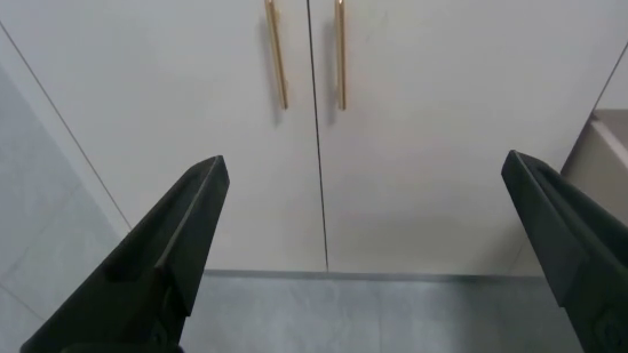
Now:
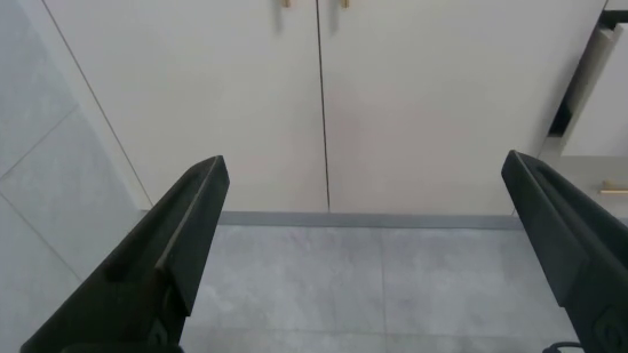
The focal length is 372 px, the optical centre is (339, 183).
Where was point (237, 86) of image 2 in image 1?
[237, 169]
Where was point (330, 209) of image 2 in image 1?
[328, 268]
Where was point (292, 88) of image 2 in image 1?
[291, 171]
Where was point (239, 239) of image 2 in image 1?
[238, 292]
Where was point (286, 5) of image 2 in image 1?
[285, 107]
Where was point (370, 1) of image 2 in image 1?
[367, 101]
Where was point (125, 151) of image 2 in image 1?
[126, 221]
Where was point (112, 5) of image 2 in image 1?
[114, 102]
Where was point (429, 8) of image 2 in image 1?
[425, 107]
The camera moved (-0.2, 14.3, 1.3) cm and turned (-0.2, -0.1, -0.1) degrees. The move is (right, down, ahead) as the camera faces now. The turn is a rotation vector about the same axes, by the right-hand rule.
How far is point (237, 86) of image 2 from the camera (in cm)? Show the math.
Match in image 1: (237, 169)
Lens distortion: small
With the camera's turn undone = (237, 169) rotated by (0.2, 0.1, 0.1) degrees = (238, 168)
Shift in y = 168 − 86 = 82 px
Pixels from centre = 168 − 183 = -15 px
Depth = (focal length × move down − pixels from centre × move ahead) / shift = (372 × 14.3 − (-15) × 1.3) / 82 = (5319.6 − (-19.5)) / 82 = 5339.1 / 82 = 65.1 cm
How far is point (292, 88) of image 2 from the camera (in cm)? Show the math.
Match in image 1: (291, 171)
Lens distortion: small
With the camera's turn undone = (291, 171) rotated by (0.2, 0.1, 0.1) degrees = (292, 170)
Shift in y = 170 − 88 = 82 px
Pixels from centre = 170 − 183 = -13 px
Depth = (focal length × move down − pixels from centre × move ahead) / shift = (372 × 14.3 − (-13) × 1.3) / 82 = (5319.6 − (-16.9)) / 82 = 5336.5 / 82 = 65.1 cm
